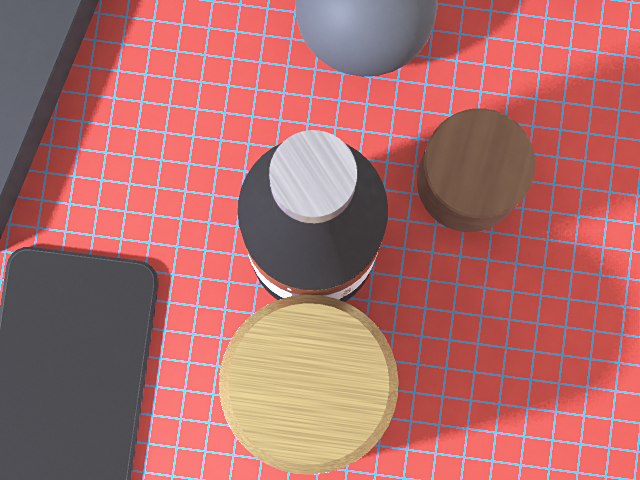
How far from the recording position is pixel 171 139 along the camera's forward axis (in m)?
0.794

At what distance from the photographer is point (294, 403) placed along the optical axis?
26.36 inches

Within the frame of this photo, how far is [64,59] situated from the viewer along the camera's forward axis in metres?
0.776

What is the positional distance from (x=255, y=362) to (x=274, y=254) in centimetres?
6.0

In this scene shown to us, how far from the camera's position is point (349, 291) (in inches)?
28.78

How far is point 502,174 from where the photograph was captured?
2.422 ft

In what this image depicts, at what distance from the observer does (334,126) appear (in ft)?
2.607

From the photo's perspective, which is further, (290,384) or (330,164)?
(290,384)

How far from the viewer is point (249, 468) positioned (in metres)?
0.775

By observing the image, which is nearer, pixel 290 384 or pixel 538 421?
pixel 290 384

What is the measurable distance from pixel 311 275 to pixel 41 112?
198 mm

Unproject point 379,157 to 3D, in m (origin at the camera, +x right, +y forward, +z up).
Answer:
(0.029, 0.793, 0.040)

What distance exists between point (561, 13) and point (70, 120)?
0.245 meters

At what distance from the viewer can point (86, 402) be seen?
0.770 m

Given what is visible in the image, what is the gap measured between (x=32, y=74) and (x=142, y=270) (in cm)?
10.5

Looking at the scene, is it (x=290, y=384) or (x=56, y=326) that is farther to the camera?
(x=56, y=326)

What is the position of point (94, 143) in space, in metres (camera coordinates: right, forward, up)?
(-0.109, 0.793, 0.047)
